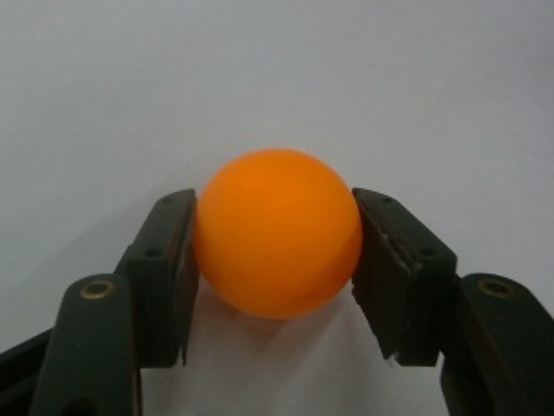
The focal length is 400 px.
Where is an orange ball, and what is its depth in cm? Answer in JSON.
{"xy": [279, 232], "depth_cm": 7.5}
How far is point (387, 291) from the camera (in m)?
0.08
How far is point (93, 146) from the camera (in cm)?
12.9
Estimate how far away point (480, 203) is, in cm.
14.2
